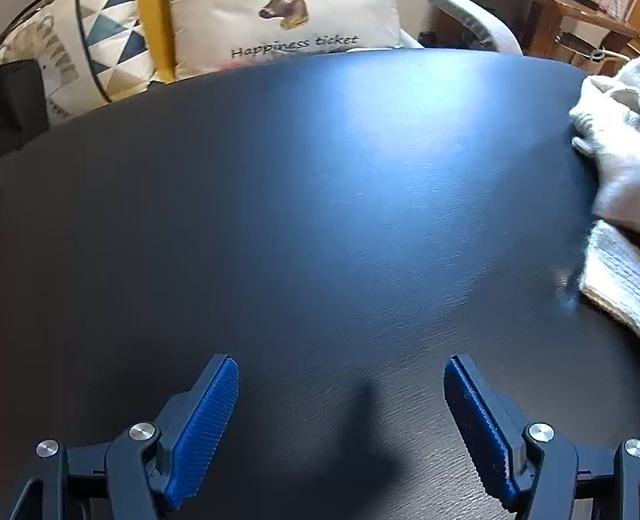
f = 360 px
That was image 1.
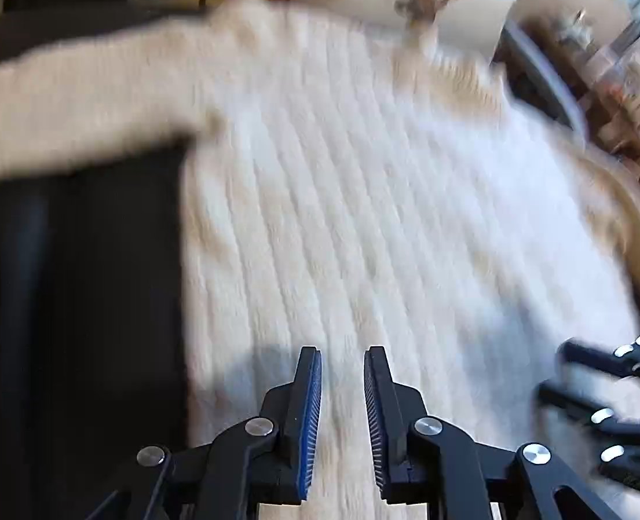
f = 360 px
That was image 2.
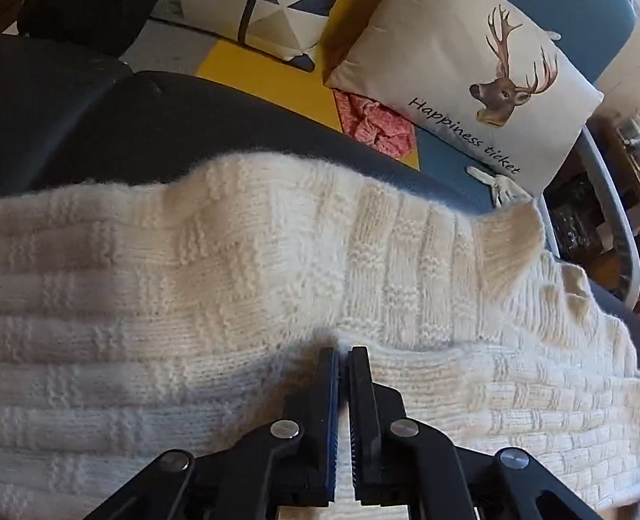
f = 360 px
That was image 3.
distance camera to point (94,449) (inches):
3
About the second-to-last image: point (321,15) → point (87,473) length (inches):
14
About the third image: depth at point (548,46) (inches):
18
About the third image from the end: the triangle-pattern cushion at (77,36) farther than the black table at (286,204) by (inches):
10
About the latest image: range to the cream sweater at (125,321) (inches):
4
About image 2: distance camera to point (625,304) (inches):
11
